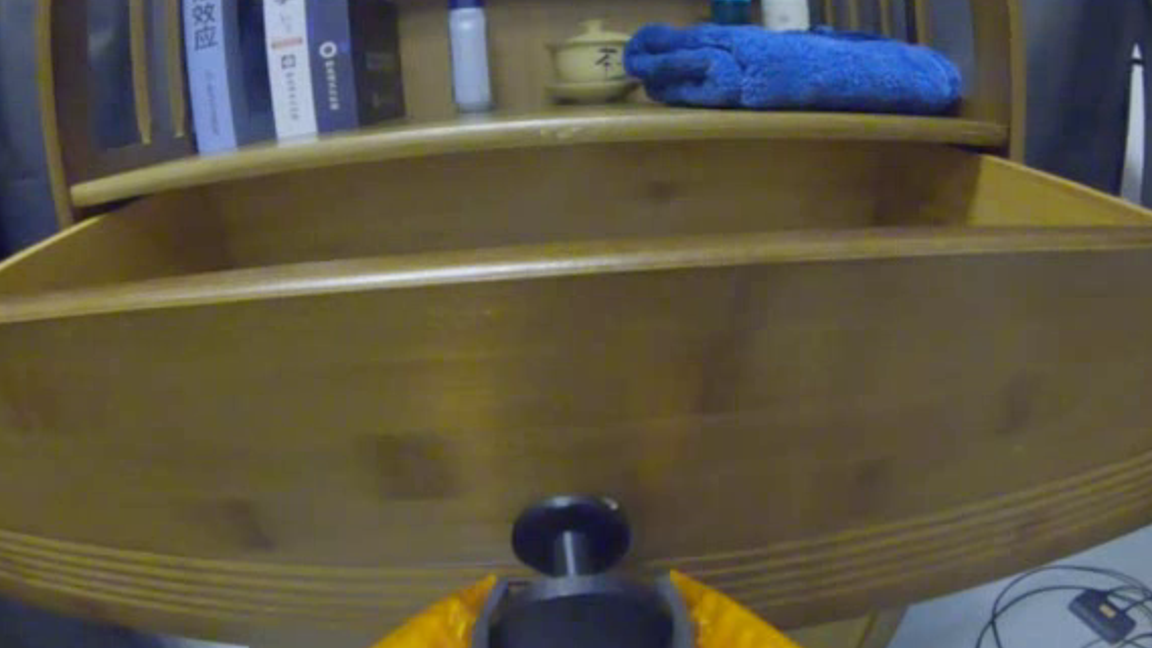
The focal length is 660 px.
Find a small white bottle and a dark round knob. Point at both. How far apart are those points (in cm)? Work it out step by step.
Small white bottle: pixel (472, 47), depth ≈ 50.1 cm
Dark round knob: pixel (567, 531), depth ≈ 14.8 cm
Offset across the image ≈ 34.6 cm
Depth offset = 50.1 - 14.8 = 35.3 cm
Distance = √(offset across the image² + depth offset²) = √(34.6² + 35.3²) = 49.4 cm
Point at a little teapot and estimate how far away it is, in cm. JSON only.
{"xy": [592, 63], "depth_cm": 50.2}
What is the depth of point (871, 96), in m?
0.337
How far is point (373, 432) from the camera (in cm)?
14.2
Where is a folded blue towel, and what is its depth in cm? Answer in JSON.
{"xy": [796, 71], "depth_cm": 32.4}
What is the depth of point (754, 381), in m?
0.142
